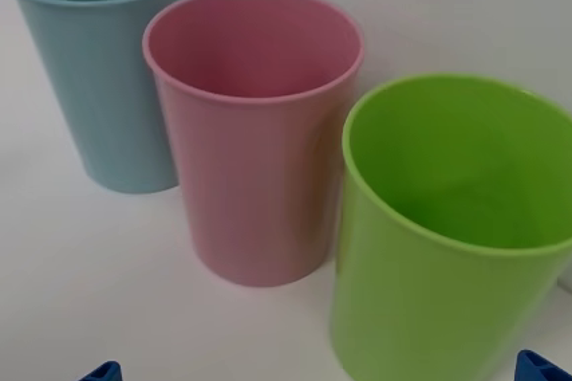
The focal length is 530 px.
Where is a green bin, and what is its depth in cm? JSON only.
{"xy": [456, 246], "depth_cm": 26.7}
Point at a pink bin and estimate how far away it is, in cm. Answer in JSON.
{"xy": [255, 138], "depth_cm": 37.7}
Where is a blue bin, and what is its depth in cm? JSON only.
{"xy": [109, 58], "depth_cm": 45.6}
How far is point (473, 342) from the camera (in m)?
0.34
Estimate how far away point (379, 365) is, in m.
0.40
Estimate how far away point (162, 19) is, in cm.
40.3
